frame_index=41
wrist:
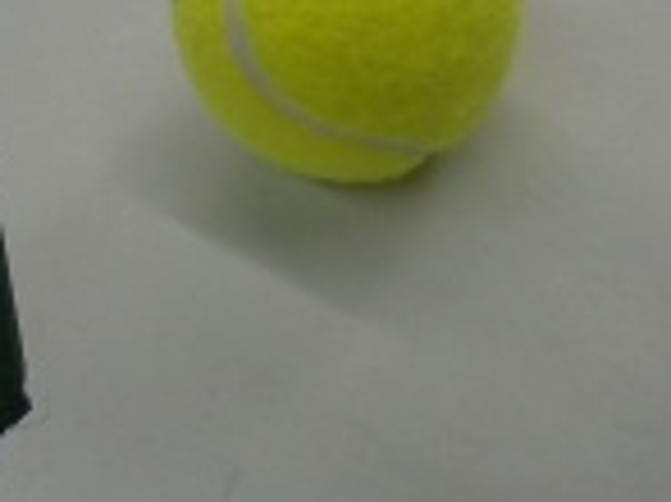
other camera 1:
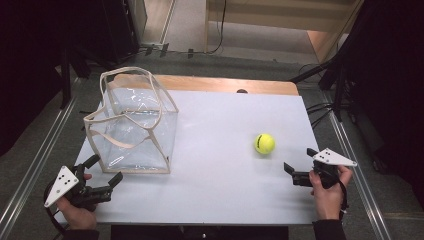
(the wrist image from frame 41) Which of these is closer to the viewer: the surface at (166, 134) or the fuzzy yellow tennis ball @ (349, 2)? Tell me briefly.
The fuzzy yellow tennis ball @ (349, 2) is nearer the lens.

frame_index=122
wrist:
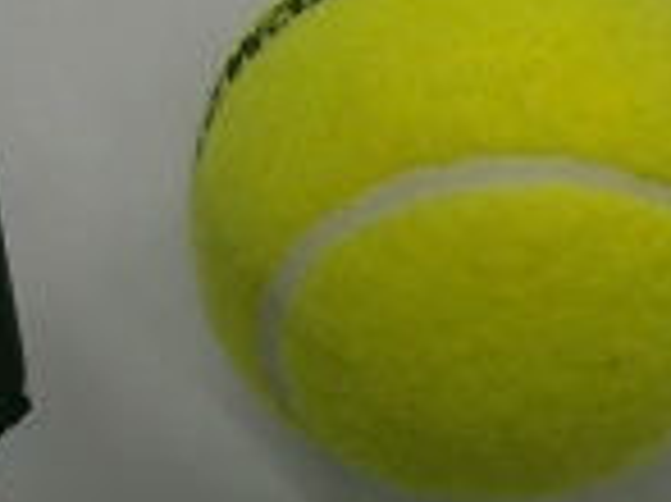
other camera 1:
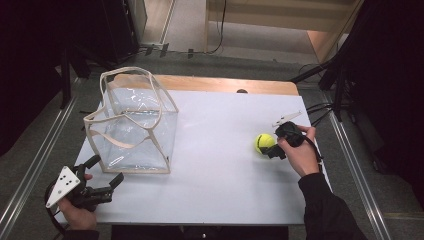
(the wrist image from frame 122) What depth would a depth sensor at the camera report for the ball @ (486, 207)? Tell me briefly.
That's 8.6 centimetres.

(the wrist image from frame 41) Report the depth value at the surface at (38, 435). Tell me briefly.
The surface at (38, 435) sits about 17.3 centimetres away.

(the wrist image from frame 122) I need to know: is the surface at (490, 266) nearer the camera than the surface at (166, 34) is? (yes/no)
Yes.

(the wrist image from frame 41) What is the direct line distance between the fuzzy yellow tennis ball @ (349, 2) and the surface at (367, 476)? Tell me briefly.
Close to 7.6 centimetres.

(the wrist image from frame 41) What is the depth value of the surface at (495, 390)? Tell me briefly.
Around 16.9 centimetres.

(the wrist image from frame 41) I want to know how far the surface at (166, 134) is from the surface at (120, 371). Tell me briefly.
roughly 5.8 centimetres

